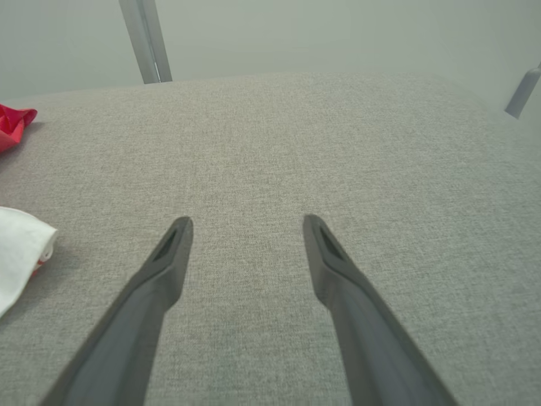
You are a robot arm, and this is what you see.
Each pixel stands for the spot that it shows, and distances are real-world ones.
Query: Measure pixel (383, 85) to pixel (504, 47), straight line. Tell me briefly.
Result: approx 25.4 inches
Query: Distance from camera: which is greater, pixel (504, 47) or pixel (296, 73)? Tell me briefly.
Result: Looks like pixel (504, 47).
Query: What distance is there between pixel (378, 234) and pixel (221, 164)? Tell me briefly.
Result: They're about 5.1 inches apart.
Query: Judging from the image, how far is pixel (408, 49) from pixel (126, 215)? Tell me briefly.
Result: It's about 30.5 inches.
